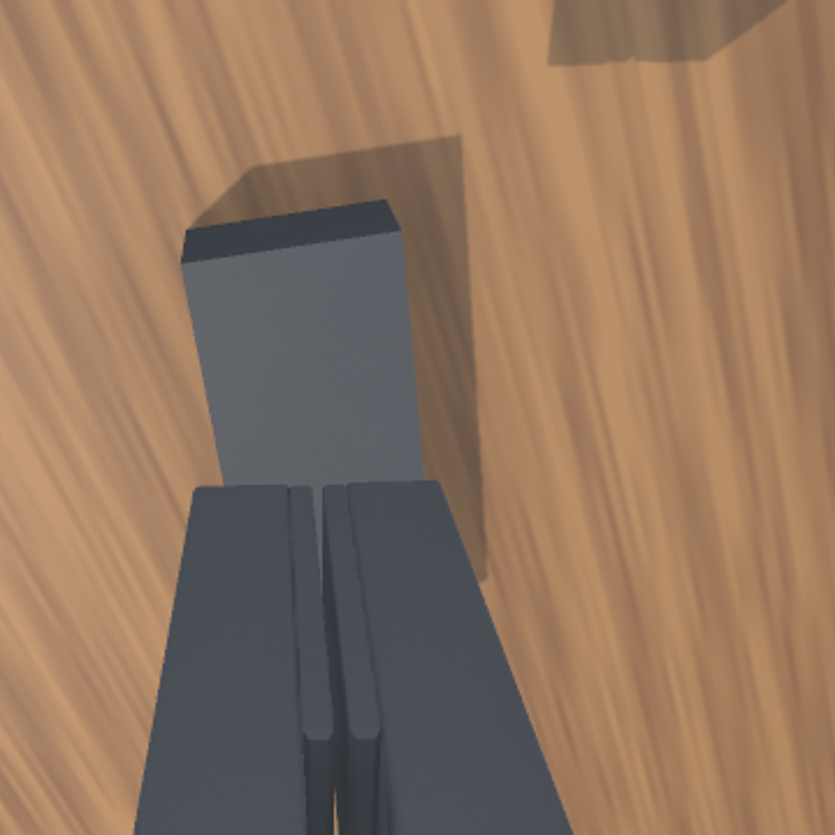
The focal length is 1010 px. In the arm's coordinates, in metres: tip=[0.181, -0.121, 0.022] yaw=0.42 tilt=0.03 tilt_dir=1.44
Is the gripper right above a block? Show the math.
Block: at (307, 349)
Where the gripper would land: (288, 330)
Gap right in the picture ~ 0.003 m
Gap up in the picture ~ -0.003 m
Picture right, in the arm's axes = (cos(yaw), sin(yaw)) = (cos(0.42), sin(0.42)) = (0.913, 0.408)
Picture up, in the arm's axes = (-sin(yaw), cos(yaw)) = (-0.408, 0.913)
Move = gap right * picture right + gap up * picture up = 0.003 * (0.913, 0.408) + (-0.003) * (-0.408, 0.913) = (0.004, -0.002) m
Target = tip + move = (0.181, -0.121) + (0.004, -0.002) = (0.185, -0.123) m
Length of the move = sqrt(0.004**2 + (-0.002)**2) = 0.004 m
Lined up (within 0.02 m)? 0.004 < 0.02, so yes
